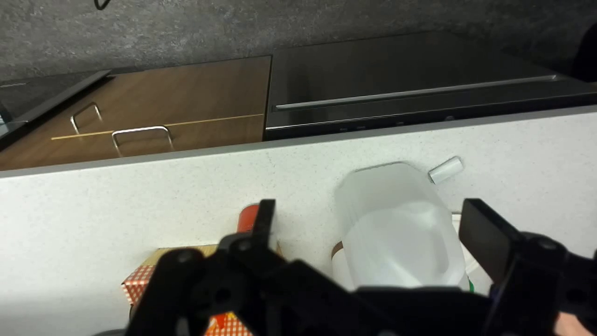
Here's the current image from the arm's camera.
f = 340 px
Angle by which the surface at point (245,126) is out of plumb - 0 degrees
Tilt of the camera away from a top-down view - 29 degrees
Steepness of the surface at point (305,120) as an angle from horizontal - 88 degrees
